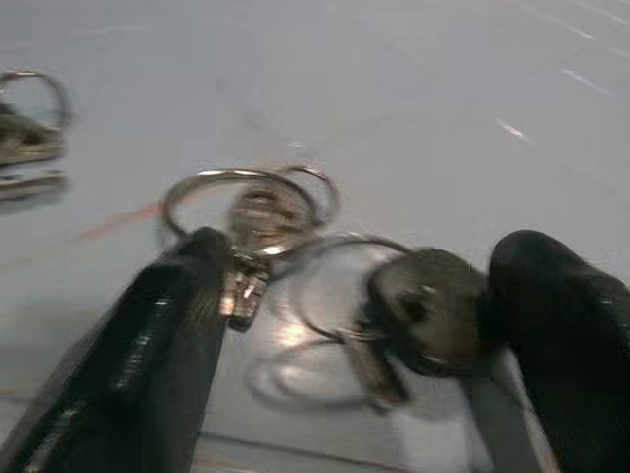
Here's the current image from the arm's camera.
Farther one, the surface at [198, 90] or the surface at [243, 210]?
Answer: The surface at [198, 90]
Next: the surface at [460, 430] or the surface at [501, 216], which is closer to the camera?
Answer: The surface at [460, 430]
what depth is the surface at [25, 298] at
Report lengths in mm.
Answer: Roughly 95 millimetres
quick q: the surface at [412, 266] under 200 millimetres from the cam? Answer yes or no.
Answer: Yes
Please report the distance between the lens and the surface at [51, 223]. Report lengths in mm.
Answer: Roughly 111 millimetres
